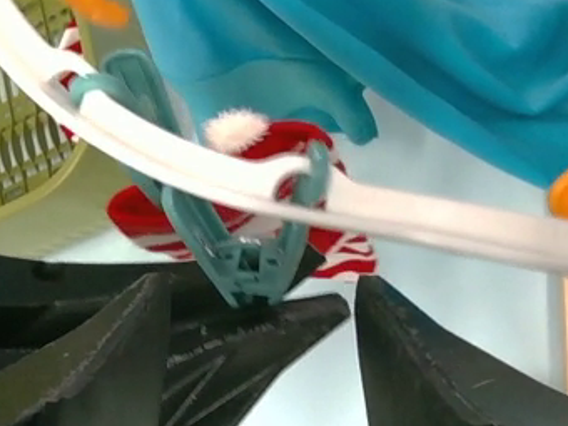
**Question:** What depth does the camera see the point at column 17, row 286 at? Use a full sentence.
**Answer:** From the lens, the point at column 17, row 286 is about 178 millimetres away.

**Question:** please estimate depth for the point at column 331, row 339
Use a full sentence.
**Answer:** The point at column 331, row 339 sits 545 millimetres from the camera.

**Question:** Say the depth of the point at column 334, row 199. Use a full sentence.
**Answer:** From the lens, the point at column 334, row 199 is about 162 millimetres away.

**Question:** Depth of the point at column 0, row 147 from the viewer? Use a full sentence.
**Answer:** The camera's distance to the point at column 0, row 147 comes out to 662 millimetres.

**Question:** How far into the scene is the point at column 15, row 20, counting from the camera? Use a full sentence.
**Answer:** In camera coordinates, the point at column 15, row 20 has a depth of 158 millimetres.

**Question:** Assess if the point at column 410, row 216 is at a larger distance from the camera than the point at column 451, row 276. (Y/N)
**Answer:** N

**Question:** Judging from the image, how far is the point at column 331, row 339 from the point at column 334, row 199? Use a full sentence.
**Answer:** The point at column 334, row 199 lies at a distance from the point at column 331, row 339 of about 397 millimetres.

